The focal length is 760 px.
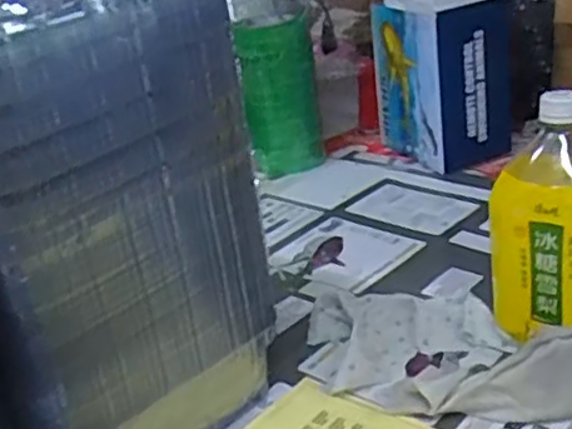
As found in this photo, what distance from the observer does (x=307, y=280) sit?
766mm

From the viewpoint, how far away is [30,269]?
42.4 centimetres

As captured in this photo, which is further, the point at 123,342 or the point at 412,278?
the point at 412,278

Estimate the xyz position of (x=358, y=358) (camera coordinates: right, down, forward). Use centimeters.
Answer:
(5.7, 11.2, 59.4)

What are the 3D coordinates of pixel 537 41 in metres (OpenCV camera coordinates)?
(0.345, -0.237, 1.034)

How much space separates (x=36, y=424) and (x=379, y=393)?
0.256 metres

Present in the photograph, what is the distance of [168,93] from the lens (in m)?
0.454

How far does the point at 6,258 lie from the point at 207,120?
0.147m

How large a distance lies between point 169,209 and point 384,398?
22.9 centimetres

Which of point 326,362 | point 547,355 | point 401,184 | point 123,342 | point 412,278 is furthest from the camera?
point 401,184

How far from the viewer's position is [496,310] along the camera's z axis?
617 millimetres

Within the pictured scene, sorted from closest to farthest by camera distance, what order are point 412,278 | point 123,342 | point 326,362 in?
point 123,342
point 326,362
point 412,278

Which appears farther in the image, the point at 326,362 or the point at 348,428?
the point at 326,362

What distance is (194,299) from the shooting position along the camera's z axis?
511 millimetres

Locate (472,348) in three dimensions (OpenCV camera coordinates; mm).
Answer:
(153, 109, 621)

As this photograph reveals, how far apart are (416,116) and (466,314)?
1.327 ft

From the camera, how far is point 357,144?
1113 millimetres

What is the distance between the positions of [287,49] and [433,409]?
0.559m

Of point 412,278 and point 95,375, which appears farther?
point 412,278

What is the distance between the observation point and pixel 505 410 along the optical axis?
21.12 inches

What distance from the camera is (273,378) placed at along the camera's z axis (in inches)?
24.08

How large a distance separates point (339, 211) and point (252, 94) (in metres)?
0.220

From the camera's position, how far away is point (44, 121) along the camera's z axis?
1.316 ft
